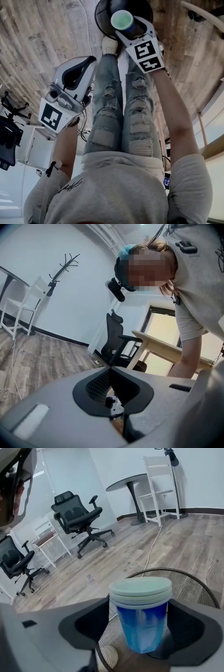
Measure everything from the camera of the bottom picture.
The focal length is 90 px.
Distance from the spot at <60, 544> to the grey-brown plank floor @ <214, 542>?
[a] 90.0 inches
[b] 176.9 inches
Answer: a
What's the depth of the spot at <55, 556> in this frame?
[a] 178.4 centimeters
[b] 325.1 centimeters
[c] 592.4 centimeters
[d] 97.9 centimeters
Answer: a
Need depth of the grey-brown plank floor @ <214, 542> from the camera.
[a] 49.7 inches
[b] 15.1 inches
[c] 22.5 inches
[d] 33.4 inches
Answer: b
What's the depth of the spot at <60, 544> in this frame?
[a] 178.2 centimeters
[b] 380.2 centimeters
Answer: a
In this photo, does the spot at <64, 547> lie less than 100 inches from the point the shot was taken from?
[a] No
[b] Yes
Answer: b
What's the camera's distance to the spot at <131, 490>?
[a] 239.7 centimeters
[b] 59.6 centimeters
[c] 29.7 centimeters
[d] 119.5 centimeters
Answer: d
